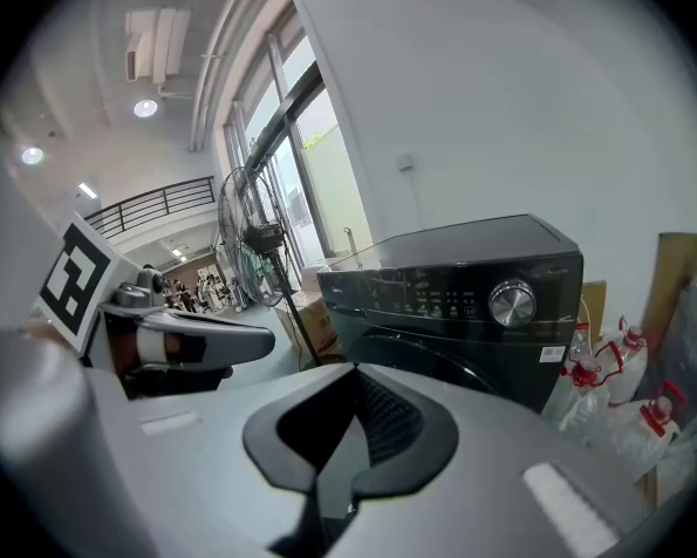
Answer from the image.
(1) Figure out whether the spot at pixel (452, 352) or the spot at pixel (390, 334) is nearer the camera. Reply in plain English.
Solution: The spot at pixel (452, 352) sits closer.
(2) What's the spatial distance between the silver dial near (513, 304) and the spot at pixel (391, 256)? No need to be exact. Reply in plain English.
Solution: 27 centimetres or so.
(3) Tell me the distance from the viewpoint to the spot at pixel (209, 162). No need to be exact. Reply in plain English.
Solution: 269 centimetres from the camera.
